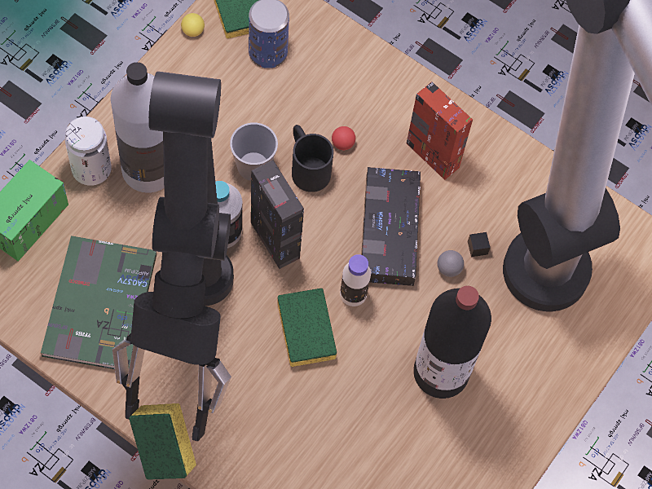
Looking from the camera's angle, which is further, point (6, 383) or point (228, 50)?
point (6, 383)

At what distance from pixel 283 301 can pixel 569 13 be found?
63.10 inches

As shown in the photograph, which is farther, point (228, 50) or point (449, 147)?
point (228, 50)

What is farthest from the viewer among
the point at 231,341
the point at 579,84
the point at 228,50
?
the point at 228,50

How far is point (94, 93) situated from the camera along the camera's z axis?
3.557 m

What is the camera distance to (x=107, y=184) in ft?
8.199

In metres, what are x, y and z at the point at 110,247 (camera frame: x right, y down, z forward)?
(-0.342, 0.005, 2.435)

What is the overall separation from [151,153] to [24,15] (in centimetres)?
139.3

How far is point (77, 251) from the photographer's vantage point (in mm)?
2429

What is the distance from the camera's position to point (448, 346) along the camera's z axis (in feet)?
7.146

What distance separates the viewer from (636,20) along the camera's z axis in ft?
5.875

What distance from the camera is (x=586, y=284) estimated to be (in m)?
2.431

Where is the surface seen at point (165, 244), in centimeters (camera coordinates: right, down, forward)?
(-20.2, 0.1, 193.4)

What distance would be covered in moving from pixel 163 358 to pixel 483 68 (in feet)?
5.000

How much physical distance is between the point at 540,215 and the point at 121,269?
666 millimetres

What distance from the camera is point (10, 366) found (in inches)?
128.87

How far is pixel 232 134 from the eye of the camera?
2457mm
